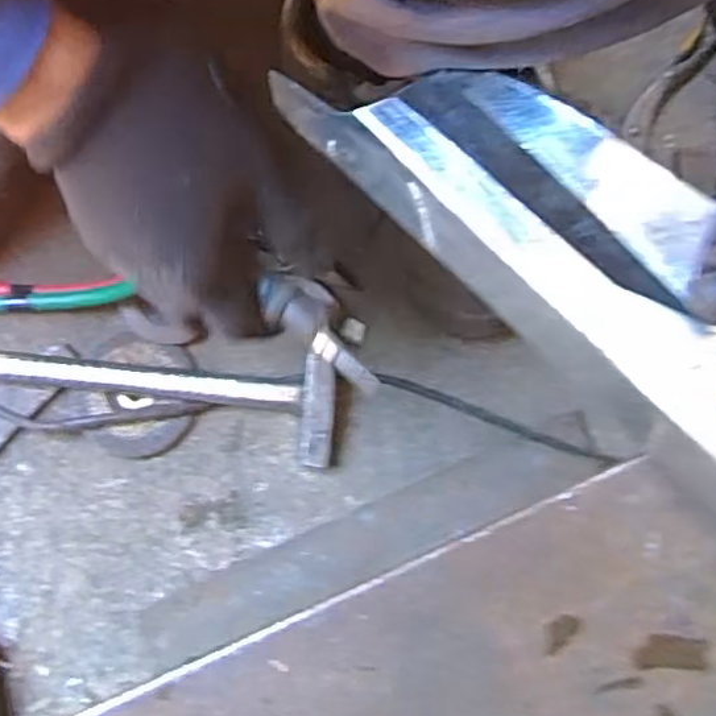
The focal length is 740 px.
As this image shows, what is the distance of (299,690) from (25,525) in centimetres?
32.1

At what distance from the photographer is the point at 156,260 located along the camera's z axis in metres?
0.31

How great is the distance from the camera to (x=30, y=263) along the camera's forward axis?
0.56 m

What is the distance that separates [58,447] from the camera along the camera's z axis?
0.56 metres

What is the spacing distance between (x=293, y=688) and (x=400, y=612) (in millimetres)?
53

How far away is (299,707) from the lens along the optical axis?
0.32 m

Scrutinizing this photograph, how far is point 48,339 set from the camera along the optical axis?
0.56 metres

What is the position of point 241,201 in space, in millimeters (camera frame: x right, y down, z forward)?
(-53, -70, 312)

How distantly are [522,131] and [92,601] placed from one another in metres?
0.45

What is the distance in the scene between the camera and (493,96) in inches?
12.47

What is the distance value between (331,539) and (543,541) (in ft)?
0.86

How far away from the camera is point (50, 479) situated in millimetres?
553

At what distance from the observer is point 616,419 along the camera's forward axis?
24.03 inches

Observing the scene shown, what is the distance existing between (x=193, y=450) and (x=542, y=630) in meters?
0.31

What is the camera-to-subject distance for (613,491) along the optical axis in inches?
13.55

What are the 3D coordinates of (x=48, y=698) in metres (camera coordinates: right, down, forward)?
(-0.229, 0.239, 0.542)

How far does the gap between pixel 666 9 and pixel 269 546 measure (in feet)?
1.41

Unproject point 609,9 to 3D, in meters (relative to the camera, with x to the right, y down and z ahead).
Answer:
(0.104, -0.151, 0.317)
